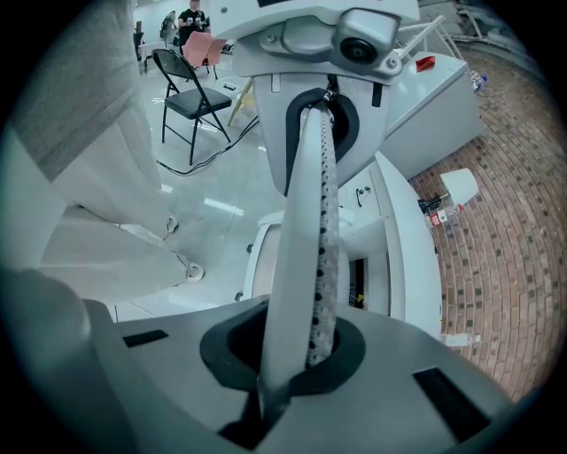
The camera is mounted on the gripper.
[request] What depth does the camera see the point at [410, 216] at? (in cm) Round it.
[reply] The camera is 45 centimeters from the point at [410, 216].
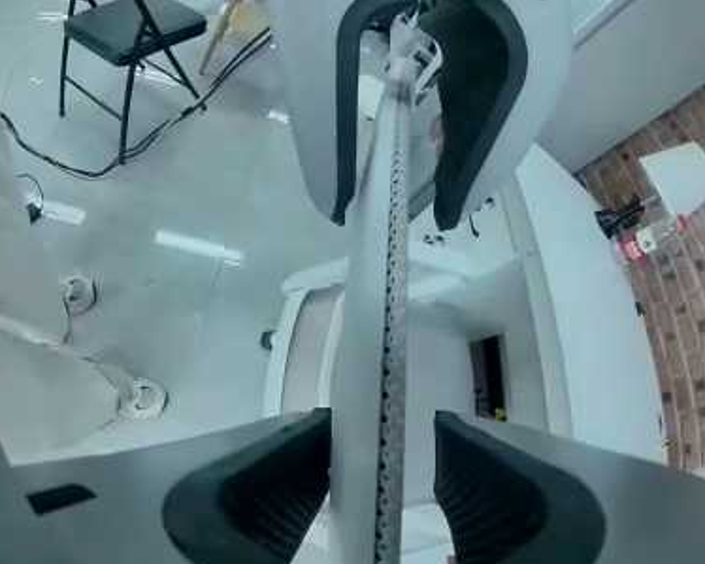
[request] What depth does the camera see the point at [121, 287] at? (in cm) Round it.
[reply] The camera is 75 centimeters from the point at [121, 287].
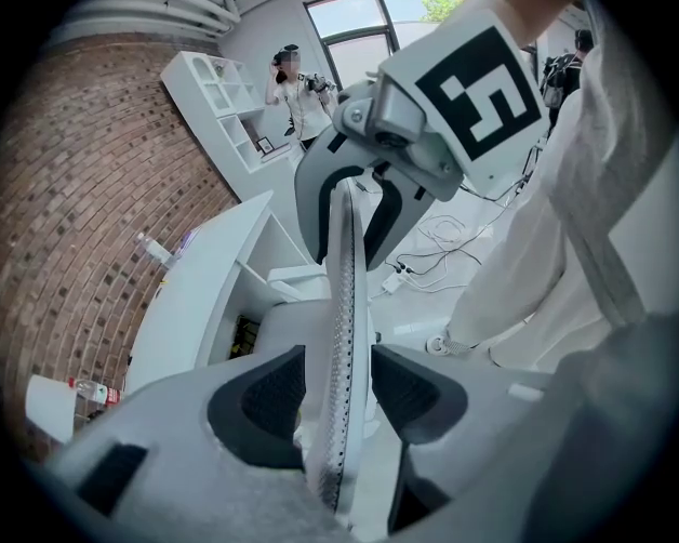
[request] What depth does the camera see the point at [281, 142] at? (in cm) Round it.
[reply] The camera is 169 centimeters from the point at [281, 142].
